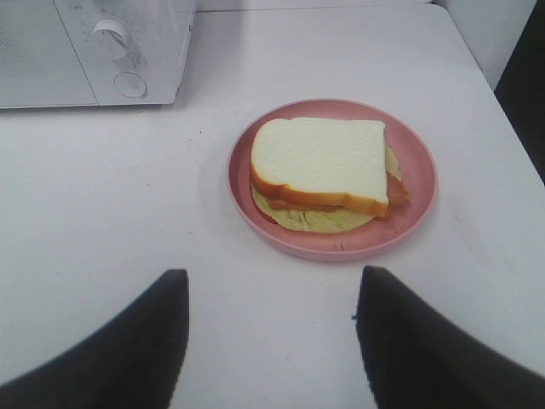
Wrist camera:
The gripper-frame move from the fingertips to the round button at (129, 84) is 0.157 meters to the left, 0.008 meters up and 0.411 meters forward.
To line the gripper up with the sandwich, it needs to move 0.050 meters to the right.
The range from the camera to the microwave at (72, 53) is 0.465 meters.
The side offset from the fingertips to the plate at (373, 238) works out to 0.102 meters to the right.
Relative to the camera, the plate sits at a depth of 0.407 meters.
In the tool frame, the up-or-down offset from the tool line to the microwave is 0.044 meters up.
